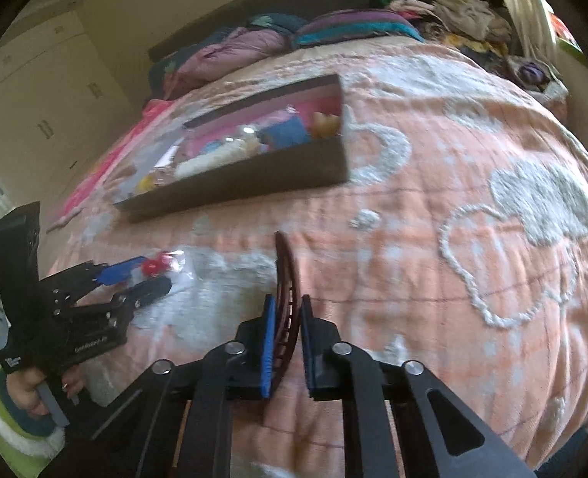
The depth of the surface at (x=247, y=45) is 95.7 centimetres.
The 3D distance between the surface at (x=329, y=195) and the surface at (x=247, y=45) comes to 132.3 centimetres.
Relative to the camera, the surface at (x=467, y=276) sits at a depth of 10.8 centimetres.
